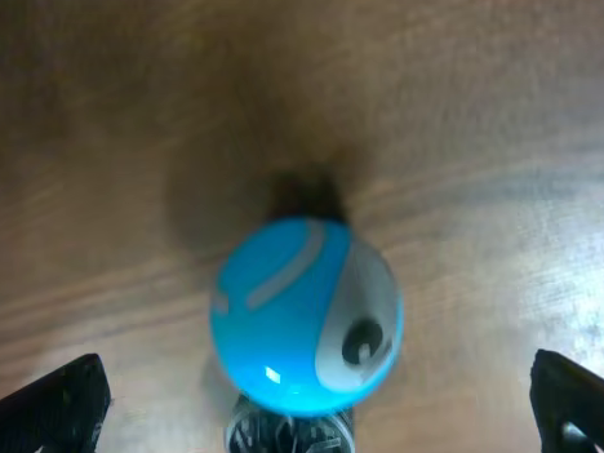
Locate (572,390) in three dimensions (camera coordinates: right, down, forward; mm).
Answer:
(51, 31, 77)

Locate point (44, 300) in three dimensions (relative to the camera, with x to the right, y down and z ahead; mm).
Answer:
(-113, 32, 184)

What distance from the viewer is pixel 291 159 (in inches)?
5.96

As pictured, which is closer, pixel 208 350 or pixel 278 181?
pixel 278 181

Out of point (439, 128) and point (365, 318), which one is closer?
point (365, 318)

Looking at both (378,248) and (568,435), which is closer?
(568,435)

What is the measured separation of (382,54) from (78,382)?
4.93 inches

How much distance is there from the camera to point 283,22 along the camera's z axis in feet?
0.452

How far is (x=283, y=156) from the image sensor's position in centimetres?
15.1

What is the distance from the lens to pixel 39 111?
15.8 cm

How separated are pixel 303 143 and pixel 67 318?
13.1cm

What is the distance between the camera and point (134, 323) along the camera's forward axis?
182 millimetres

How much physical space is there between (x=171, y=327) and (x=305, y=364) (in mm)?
92

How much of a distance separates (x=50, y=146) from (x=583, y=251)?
203 millimetres

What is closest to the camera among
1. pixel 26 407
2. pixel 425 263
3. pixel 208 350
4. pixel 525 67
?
pixel 26 407

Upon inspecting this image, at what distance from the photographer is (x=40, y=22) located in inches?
5.82

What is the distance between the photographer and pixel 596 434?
0.071 metres

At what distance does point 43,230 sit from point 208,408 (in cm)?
10.5

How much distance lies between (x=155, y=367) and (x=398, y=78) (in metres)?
0.157

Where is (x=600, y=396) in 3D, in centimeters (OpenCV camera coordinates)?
(5.1, 2.9, 7.0)

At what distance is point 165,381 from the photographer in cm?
19.0

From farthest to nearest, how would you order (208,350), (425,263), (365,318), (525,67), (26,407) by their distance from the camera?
(208,350)
(425,263)
(525,67)
(365,318)
(26,407)

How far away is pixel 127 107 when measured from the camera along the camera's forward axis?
153mm
